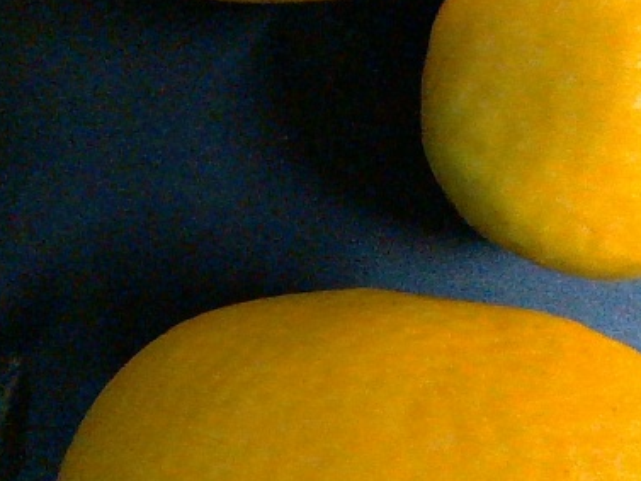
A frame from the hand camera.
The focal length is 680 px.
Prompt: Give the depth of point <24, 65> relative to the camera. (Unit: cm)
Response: About 11.3 cm.

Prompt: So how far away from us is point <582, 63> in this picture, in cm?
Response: About 7.0 cm.

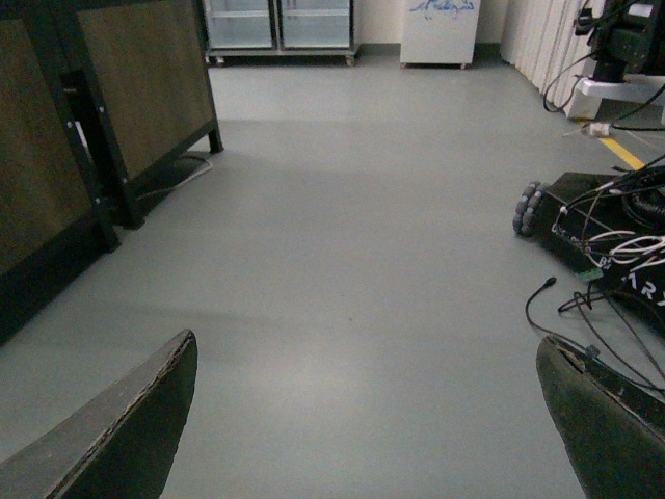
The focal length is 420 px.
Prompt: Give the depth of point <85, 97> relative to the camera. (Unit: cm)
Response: About 104.4 cm.

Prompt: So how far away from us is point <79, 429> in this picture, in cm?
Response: About 6.6 cm.

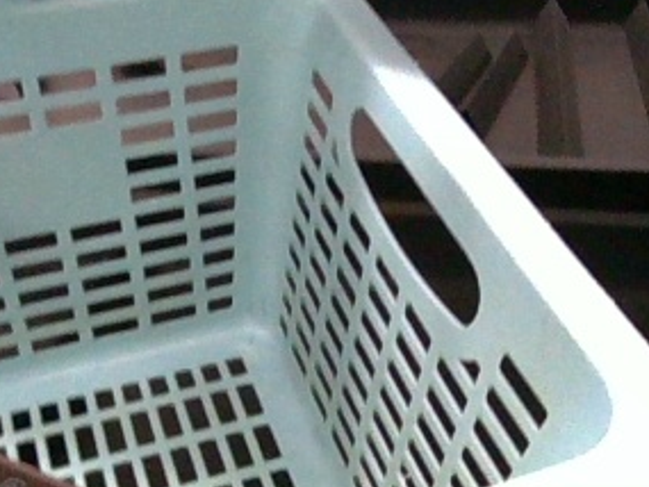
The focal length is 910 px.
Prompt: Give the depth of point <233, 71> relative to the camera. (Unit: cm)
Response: About 40.3 cm.

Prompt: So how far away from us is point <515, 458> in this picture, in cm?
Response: About 28.2 cm.

